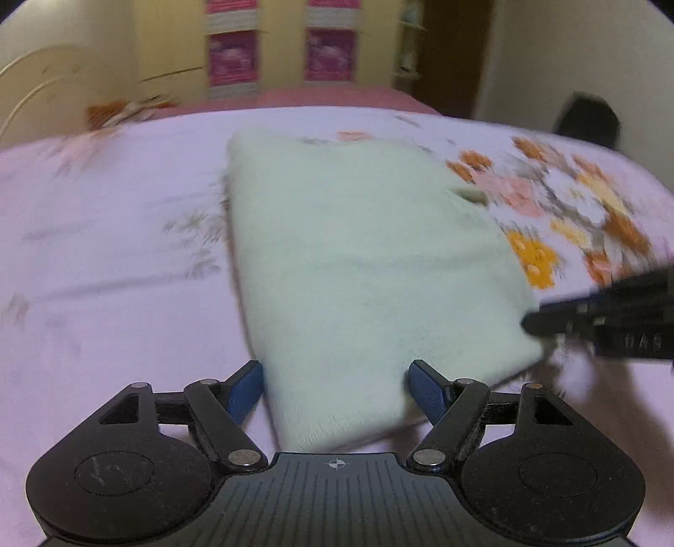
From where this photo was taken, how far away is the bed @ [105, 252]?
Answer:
9.2 in.
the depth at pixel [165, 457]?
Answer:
2.2 in.
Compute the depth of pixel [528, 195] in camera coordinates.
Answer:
13.8 in.
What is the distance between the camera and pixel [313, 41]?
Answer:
70.1 in.
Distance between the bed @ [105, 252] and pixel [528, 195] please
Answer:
19.3 in.
